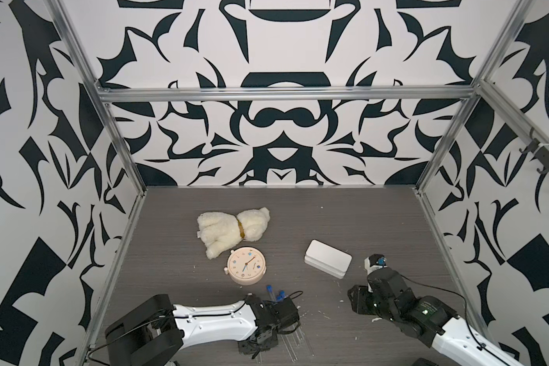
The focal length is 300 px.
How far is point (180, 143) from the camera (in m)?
1.12
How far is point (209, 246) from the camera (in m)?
1.01
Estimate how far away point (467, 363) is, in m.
0.50
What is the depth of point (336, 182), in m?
1.27
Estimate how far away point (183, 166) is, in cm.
119.0
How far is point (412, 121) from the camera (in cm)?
104.9
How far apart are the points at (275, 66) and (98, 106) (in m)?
0.58
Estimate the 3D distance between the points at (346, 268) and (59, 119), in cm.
92.6
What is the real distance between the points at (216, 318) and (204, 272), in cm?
47.3
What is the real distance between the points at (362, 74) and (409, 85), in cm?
16.2
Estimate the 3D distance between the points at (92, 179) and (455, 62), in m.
1.18
